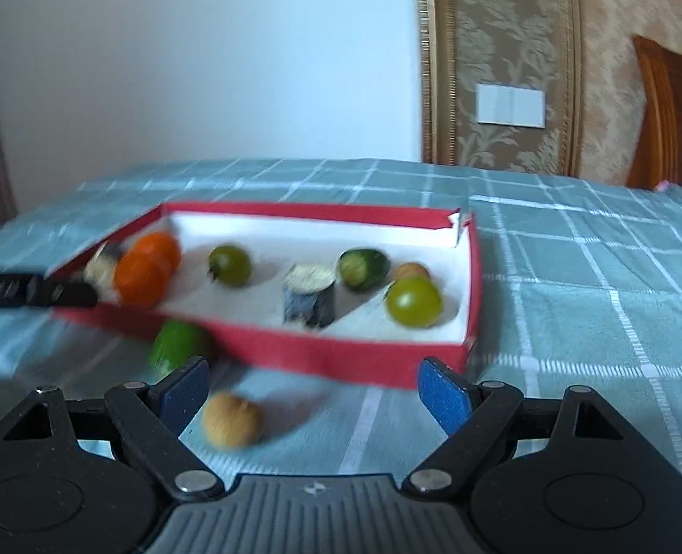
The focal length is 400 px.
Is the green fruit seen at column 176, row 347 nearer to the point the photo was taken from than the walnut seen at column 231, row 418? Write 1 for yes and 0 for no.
0
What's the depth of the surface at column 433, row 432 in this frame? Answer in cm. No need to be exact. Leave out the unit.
18
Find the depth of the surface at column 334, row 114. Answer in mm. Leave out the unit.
887
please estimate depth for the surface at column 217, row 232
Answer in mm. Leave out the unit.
397
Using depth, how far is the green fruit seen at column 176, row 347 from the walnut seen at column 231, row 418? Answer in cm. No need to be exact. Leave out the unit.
5
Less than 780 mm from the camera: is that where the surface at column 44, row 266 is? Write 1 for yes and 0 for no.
1
